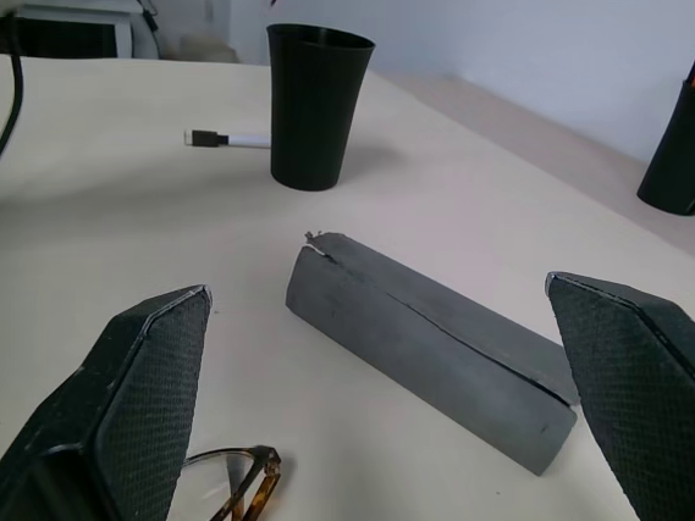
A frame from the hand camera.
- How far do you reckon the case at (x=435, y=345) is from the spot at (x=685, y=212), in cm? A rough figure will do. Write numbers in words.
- forty-three centimetres
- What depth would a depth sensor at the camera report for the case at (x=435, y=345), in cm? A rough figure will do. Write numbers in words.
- twenty-two centimetres
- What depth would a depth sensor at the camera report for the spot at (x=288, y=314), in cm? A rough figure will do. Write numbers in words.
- twenty-seven centimetres
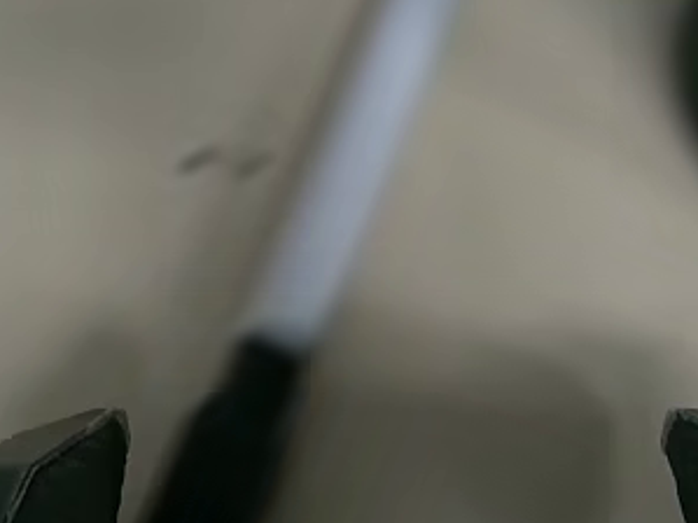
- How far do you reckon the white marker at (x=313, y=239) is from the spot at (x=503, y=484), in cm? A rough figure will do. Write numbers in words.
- four centimetres
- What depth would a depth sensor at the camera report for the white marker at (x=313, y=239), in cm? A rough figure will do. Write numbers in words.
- eleven centimetres
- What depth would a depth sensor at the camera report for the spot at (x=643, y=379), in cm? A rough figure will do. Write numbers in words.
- eleven centimetres
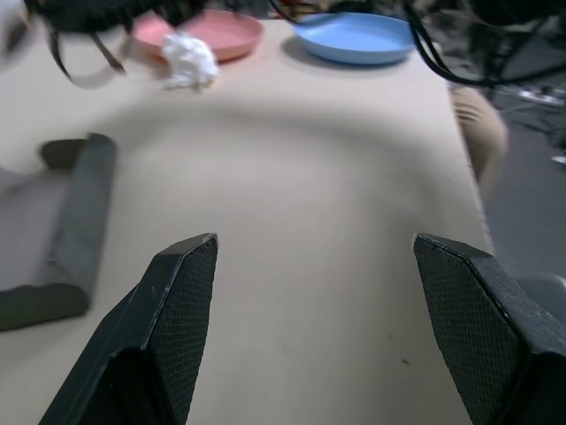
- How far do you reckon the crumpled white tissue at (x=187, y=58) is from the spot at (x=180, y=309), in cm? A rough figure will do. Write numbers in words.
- forty centimetres
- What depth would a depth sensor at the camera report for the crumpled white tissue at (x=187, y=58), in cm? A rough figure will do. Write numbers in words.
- forty centimetres
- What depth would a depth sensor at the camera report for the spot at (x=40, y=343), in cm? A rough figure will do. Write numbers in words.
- seventeen centimetres
